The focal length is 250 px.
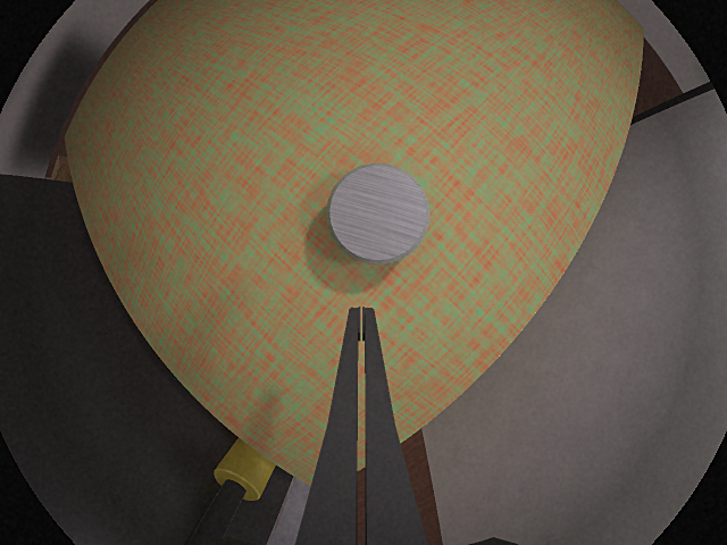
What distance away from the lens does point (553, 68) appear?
185mm

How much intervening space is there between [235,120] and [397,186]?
0.691 feet

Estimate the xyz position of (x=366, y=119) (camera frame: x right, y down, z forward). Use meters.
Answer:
(0.003, -0.154, 0.216)

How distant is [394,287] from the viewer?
23.1 centimetres

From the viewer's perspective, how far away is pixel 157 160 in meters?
0.236

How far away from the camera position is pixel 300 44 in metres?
0.208

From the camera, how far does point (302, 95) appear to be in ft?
0.711

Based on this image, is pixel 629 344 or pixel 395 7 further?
pixel 629 344

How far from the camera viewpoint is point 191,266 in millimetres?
245

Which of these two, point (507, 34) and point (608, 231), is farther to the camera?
point (608, 231)

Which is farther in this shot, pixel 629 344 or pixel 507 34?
pixel 629 344

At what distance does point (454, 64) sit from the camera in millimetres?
200

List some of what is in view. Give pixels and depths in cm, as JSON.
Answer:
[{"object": "can", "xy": [377, 214], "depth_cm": 19.1}]

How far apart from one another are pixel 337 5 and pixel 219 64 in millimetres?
186

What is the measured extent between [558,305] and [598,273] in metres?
0.155

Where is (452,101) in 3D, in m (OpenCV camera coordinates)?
(0.095, -0.182, 0.207)

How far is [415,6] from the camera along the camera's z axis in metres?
0.190

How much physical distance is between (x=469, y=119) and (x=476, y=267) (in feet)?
0.512
